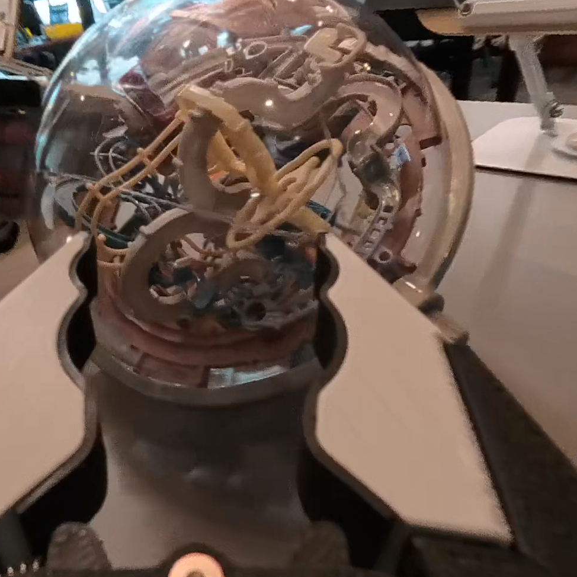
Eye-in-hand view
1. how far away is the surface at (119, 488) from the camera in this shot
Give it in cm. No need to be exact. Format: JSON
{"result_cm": 22}
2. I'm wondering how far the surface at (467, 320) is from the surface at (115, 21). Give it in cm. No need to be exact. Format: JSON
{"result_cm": 25}
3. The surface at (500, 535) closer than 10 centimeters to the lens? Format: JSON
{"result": true}
